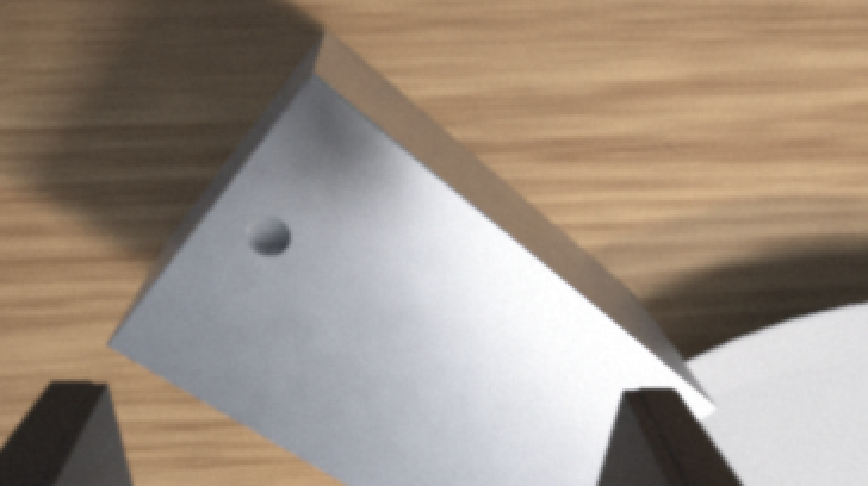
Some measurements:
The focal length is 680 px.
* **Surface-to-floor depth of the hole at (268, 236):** 0.6 cm
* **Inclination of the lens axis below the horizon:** 65°
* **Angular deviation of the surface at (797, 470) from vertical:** 90°
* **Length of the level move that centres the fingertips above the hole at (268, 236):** 2.3 cm
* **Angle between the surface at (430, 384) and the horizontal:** 0°
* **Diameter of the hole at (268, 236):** 1.0 cm
